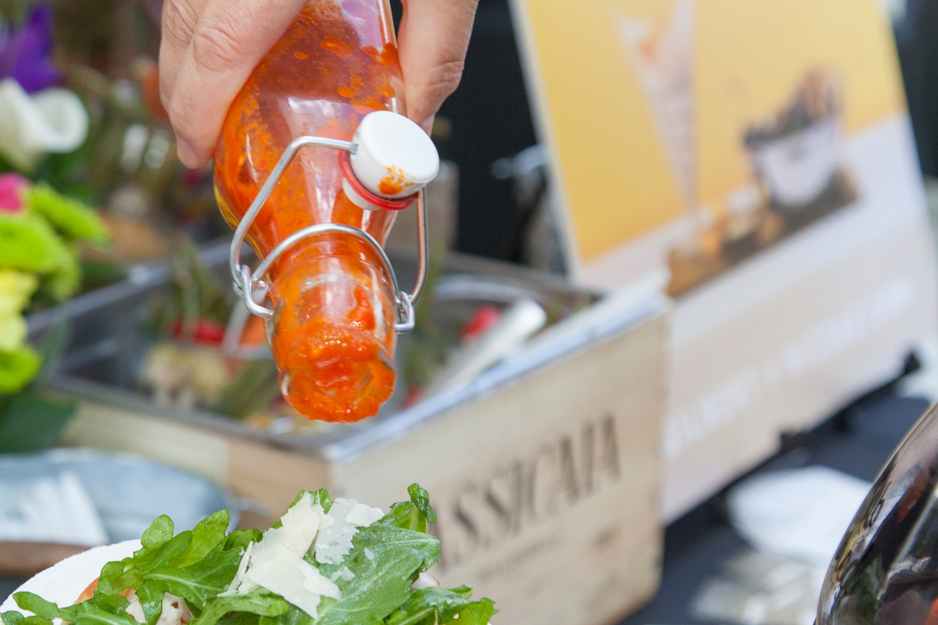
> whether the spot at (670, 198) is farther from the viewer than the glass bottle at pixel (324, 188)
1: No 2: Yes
2: Yes
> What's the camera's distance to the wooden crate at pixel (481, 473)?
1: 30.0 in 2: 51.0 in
1: 30.0 in
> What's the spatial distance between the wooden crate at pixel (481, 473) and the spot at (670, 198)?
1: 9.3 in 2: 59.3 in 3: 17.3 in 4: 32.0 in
1: 9.3 in
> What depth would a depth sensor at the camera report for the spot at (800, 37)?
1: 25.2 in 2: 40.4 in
2: 40.4 in
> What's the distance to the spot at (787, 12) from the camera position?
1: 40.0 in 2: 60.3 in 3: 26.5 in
1: 40.0 in
